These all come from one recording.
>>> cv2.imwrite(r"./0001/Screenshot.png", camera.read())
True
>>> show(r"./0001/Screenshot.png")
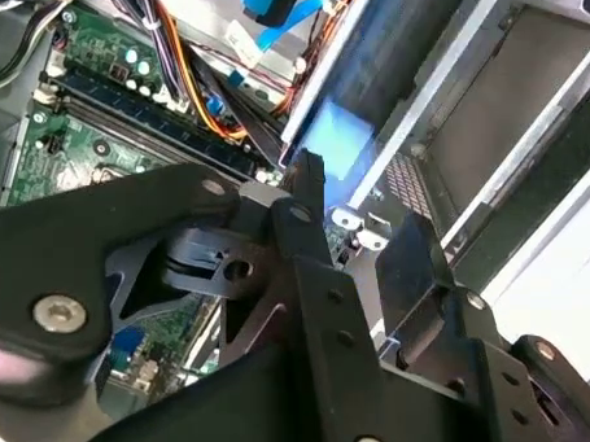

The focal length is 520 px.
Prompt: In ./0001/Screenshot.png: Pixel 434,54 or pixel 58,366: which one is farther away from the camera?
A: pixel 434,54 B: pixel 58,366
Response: A

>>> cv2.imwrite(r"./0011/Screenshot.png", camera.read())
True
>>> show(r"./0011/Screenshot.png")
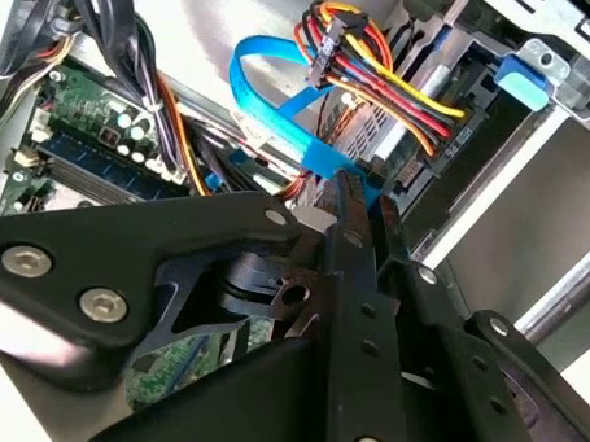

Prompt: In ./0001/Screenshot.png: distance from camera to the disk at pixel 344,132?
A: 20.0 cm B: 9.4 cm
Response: A

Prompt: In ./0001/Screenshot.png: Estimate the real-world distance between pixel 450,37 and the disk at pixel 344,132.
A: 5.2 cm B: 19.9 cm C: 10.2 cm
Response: A

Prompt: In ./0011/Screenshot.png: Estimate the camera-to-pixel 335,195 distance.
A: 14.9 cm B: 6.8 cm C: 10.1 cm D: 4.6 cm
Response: A

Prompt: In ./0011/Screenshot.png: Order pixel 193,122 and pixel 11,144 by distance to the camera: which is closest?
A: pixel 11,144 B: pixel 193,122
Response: B

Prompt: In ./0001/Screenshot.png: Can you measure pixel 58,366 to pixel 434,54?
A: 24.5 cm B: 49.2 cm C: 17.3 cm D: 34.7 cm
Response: C

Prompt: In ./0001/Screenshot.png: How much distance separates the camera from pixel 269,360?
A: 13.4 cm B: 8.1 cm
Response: B

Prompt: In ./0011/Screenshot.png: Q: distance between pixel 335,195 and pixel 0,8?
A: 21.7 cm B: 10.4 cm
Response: B

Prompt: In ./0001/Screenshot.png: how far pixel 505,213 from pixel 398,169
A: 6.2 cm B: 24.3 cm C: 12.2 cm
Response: C

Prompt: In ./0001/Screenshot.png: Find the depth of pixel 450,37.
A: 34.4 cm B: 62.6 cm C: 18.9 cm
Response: C

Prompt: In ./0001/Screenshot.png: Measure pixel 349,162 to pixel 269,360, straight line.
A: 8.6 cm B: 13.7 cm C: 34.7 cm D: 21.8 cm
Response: B

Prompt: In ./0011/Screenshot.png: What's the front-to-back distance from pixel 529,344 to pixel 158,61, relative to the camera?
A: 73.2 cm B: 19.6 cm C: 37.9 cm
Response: B

